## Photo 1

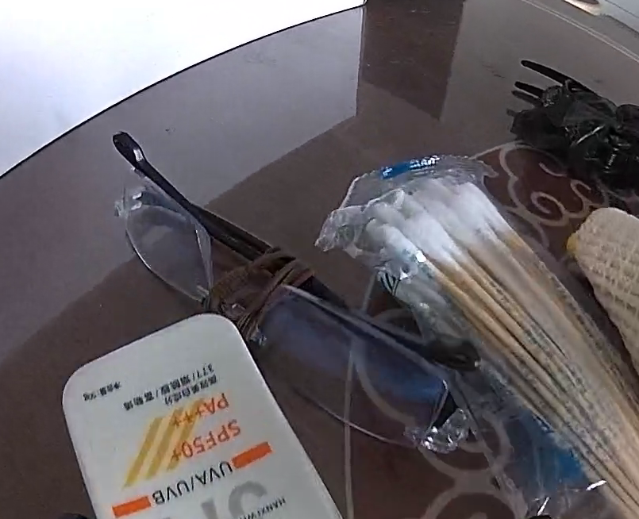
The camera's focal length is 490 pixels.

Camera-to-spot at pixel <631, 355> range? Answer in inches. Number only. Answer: 4.5
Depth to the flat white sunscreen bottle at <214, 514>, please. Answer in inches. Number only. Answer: 3.4
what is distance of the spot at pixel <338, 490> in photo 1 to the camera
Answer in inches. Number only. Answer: 4.2
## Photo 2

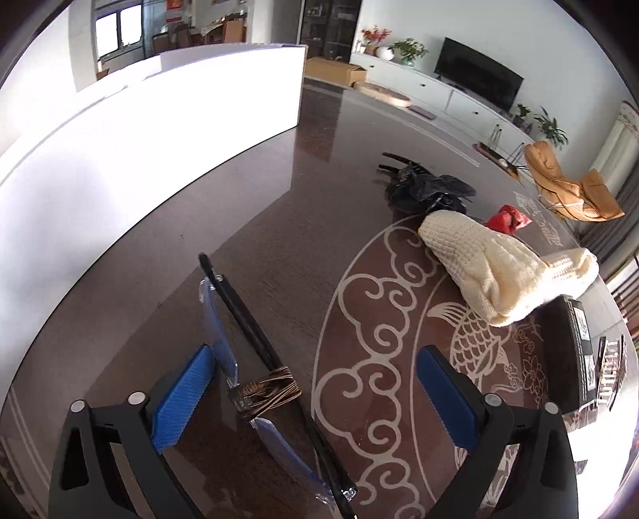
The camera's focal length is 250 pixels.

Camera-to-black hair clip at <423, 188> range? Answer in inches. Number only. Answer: 6.1
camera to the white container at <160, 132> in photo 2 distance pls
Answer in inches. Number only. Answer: 4.8
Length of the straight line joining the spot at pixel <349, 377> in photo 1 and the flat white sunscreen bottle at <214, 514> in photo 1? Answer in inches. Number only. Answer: 2.1
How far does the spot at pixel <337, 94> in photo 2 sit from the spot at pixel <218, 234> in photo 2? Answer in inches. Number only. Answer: 14.1
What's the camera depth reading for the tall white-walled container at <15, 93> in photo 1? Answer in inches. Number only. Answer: 6.7
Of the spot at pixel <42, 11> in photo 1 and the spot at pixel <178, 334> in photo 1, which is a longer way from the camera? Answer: spot at pixel <42, 11> in photo 1
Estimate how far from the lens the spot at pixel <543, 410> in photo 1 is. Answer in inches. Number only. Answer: 4.1
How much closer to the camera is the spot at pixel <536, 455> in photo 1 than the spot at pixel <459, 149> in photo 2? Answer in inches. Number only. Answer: 7.0
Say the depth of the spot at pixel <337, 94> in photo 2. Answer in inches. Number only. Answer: 13.2
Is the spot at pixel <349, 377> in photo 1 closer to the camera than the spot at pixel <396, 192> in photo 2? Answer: Yes
